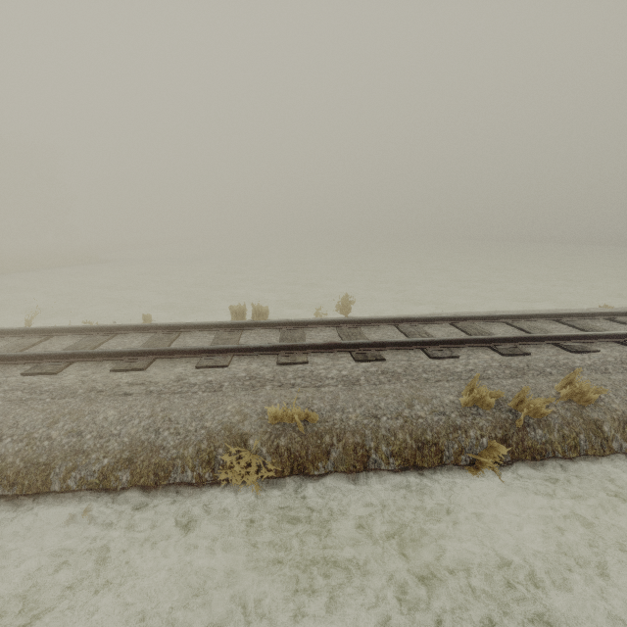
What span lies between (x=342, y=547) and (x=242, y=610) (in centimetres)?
122

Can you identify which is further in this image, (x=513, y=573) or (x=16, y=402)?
(x=16, y=402)

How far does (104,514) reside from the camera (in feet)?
12.4

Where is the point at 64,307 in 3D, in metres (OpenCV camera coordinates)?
(-11.34, -0.29, 14.26)

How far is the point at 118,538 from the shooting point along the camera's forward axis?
3668 millimetres

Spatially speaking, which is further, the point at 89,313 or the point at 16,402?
the point at 89,313

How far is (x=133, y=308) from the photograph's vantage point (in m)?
14.5

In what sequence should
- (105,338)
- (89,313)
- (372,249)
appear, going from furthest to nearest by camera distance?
(372,249) > (89,313) > (105,338)

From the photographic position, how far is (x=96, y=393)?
4.89m

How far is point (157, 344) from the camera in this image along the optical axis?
6.46 m

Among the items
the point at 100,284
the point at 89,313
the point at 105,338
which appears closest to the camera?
the point at 105,338

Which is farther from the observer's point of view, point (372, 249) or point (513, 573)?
point (372, 249)

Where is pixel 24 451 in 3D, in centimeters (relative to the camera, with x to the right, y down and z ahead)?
(-368, 176, 400)

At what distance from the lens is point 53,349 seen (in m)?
6.38

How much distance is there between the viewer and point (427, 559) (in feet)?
11.8

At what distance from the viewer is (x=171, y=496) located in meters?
3.91

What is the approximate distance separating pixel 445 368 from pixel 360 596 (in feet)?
11.5

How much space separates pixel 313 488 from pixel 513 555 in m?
2.42

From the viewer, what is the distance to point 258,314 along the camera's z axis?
917 cm

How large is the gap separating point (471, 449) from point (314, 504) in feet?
7.31

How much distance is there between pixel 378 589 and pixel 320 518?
0.92m

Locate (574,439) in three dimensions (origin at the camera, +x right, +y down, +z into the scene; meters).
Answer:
(3.66, 1.76, 4.39)
